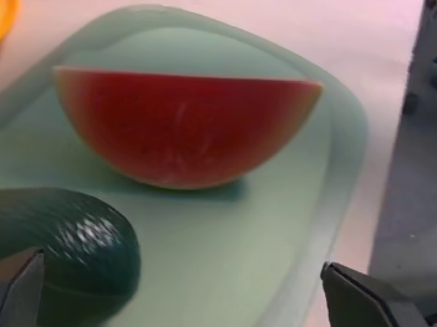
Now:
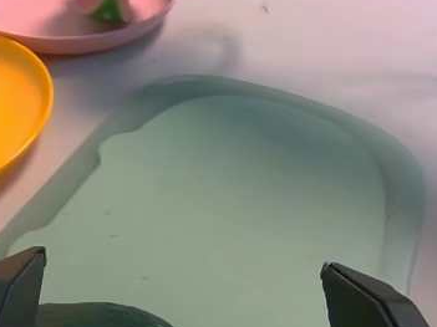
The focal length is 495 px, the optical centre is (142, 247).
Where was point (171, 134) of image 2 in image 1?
[135, 58]
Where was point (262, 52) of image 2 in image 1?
out of view
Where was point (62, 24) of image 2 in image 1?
out of view
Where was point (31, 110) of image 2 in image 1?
out of view
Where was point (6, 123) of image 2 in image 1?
out of view
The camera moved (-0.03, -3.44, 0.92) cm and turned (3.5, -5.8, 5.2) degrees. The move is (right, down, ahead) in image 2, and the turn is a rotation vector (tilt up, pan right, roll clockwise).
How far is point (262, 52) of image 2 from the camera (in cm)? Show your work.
Same point in image 1: out of view, so can't triangulate
Depth ≈ 41.4 cm
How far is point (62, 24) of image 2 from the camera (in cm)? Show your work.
Same point in image 1: out of view, so can't triangulate
Depth ≈ 42.7 cm
